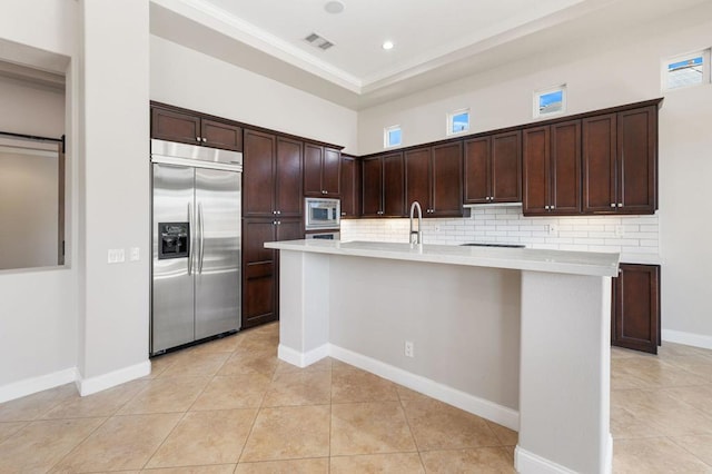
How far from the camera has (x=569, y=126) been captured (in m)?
3.79

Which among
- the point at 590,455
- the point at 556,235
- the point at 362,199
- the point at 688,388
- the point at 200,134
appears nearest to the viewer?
the point at 590,455

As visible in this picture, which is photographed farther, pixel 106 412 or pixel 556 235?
pixel 556 235

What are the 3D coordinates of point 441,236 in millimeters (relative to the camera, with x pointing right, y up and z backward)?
(1434, 9, -5320)

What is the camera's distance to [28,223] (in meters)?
4.23

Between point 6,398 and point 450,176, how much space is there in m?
5.28

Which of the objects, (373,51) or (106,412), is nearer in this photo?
(106,412)

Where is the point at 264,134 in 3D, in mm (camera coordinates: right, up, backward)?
(-1220, 1367, -4195)

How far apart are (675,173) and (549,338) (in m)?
3.42

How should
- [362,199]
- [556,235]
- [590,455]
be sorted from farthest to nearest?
[362,199] > [556,235] > [590,455]

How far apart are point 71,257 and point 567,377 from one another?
390 centimetres

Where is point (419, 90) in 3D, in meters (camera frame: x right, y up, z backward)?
(1.09, 2.50, -5.39)

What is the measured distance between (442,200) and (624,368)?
9.51 ft

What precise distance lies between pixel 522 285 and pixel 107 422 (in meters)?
2.90

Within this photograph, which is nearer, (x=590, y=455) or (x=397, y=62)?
(x=590, y=455)

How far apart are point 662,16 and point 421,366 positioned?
4.53 m

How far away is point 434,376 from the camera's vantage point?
2479 mm

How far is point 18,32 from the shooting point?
2.51m

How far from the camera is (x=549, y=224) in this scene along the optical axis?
14.0 ft

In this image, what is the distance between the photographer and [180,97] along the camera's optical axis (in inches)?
154

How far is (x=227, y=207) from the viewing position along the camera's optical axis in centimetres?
377

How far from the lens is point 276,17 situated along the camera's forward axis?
369 centimetres

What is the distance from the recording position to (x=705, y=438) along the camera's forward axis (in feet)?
6.63
